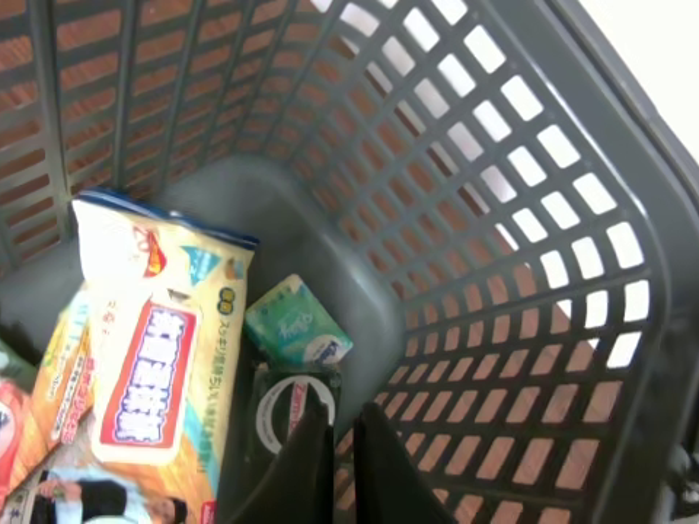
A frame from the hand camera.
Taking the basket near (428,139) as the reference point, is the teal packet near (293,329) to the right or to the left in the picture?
left
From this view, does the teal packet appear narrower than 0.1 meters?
yes
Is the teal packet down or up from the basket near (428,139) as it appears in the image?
down
